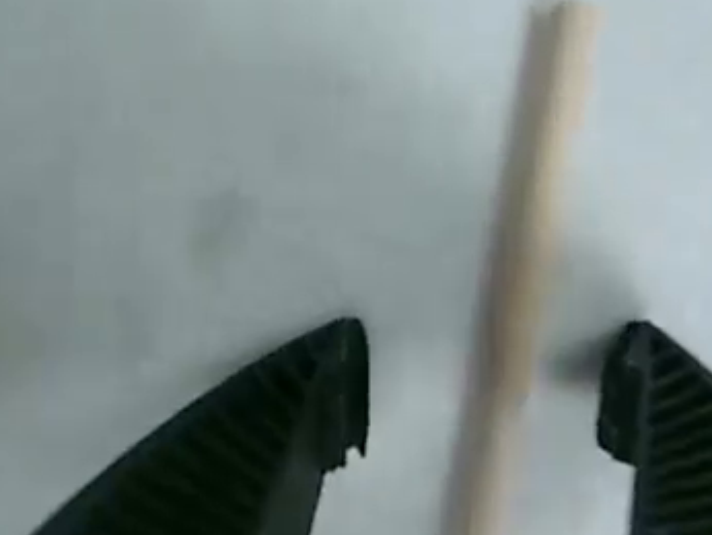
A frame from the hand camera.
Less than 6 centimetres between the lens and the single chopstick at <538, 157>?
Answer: no
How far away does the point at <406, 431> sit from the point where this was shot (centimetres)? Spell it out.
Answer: fifteen centimetres
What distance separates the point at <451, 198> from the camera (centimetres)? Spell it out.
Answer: fourteen centimetres
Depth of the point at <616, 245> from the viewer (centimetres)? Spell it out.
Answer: fourteen centimetres
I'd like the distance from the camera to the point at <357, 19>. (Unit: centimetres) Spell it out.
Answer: thirteen centimetres
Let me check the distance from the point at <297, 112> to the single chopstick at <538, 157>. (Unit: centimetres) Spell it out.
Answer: four centimetres
